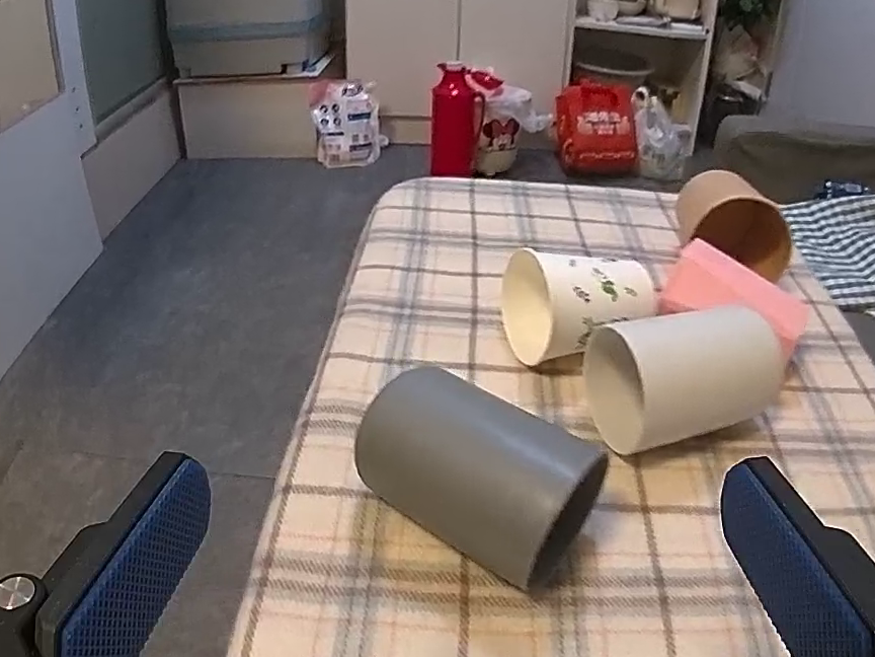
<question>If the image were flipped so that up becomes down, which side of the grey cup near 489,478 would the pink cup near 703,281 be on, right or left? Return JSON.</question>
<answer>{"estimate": "right"}</answer>
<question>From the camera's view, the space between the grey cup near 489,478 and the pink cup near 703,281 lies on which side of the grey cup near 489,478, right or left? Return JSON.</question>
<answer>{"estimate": "right"}</answer>
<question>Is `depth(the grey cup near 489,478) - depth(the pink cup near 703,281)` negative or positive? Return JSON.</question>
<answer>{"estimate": "negative"}</answer>
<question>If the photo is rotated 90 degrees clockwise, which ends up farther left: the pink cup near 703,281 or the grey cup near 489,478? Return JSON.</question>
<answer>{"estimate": "the grey cup"}</answer>
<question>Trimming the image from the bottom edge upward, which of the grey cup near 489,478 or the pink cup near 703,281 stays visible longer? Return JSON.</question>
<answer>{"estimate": "the pink cup"}</answer>
